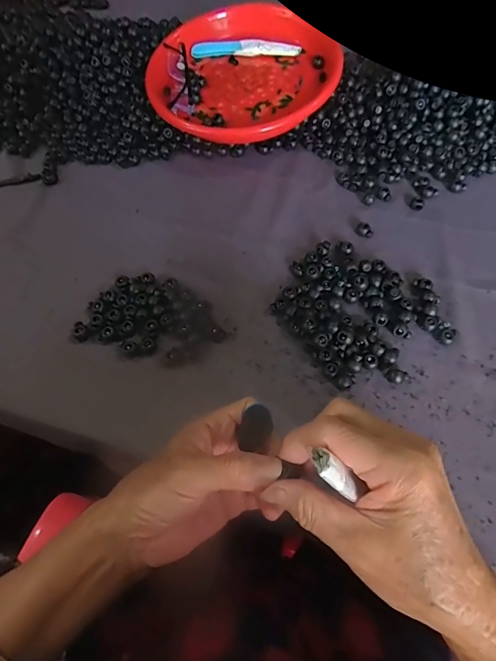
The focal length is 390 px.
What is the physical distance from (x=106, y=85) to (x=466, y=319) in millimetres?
569

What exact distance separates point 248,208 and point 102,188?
19.4cm

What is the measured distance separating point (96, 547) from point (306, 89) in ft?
1.870

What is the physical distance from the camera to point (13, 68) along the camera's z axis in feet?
1.916

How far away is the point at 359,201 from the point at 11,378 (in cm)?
45.8

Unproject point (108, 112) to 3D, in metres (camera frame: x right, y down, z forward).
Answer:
(-0.200, -0.312, 0.561)

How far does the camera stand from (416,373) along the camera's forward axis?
0.373 meters

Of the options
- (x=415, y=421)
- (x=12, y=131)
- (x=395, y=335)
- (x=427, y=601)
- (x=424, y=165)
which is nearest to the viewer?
(x=427, y=601)

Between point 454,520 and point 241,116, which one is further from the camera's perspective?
point 241,116

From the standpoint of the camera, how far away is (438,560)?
0.186 meters

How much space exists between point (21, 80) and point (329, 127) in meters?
0.460

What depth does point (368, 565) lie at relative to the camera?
19.4 cm

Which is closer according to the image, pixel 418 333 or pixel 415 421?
pixel 415 421

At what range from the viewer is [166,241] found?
464 millimetres

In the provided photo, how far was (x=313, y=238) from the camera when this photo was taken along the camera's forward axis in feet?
1.482

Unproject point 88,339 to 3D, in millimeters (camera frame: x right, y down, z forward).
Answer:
(-162, 10, 400)

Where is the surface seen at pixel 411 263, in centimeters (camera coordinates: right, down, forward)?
(18.2, -7.5, 43.5)

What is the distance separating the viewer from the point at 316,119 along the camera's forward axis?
1.768 ft

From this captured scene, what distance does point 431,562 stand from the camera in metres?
0.185

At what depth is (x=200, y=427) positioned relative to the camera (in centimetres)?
26.4

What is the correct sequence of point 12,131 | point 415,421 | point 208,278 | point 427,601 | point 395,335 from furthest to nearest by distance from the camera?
point 12,131, point 208,278, point 395,335, point 415,421, point 427,601

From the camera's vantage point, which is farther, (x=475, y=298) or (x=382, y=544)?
(x=475, y=298)

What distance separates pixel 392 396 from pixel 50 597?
301 millimetres
